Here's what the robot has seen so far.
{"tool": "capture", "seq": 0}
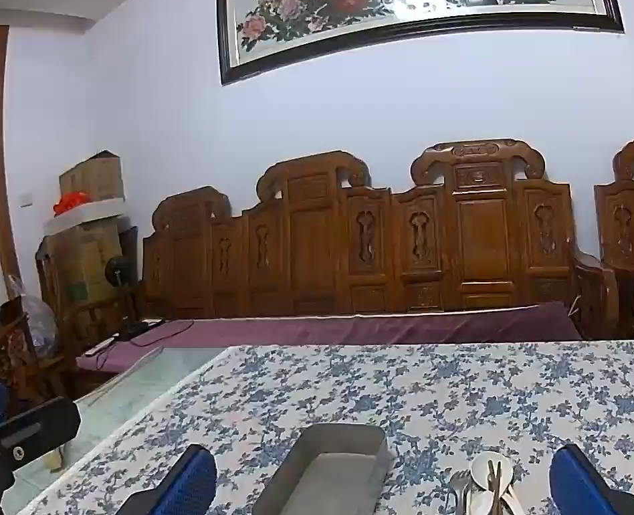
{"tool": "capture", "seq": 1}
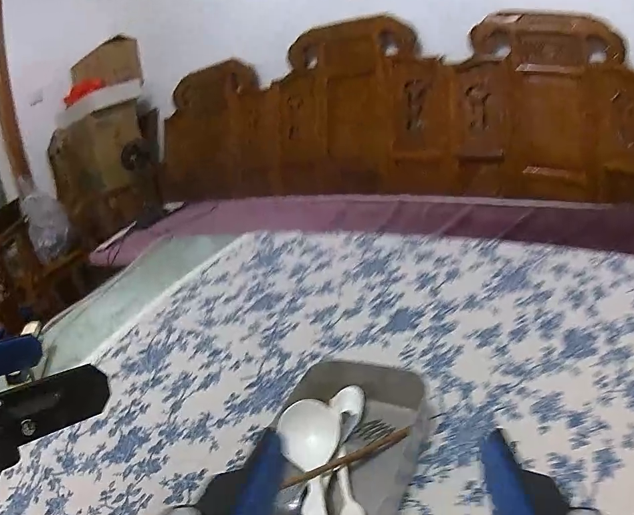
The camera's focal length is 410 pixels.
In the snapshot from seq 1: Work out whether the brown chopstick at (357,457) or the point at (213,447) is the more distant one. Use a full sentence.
Between the brown chopstick at (357,457) and the point at (213,447), the one lying at greater depth is the point at (213,447).
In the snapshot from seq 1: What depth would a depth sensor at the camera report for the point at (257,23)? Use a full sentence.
The estimated depth of the point at (257,23) from the camera is 157 centimetres.
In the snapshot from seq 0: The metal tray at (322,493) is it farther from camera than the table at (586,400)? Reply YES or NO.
NO
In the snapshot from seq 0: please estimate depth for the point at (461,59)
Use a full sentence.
Measured from the camera, the point at (461,59) is 147 centimetres away.
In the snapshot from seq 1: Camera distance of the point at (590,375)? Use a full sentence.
The range from the camera to the point at (590,375) is 36 centimetres.
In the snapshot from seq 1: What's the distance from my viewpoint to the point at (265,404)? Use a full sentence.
The point at (265,404) is at a depth of 44 centimetres.
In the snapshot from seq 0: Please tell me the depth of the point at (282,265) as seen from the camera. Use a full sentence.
The point at (282,265) is at a depth of 182 centimetres.
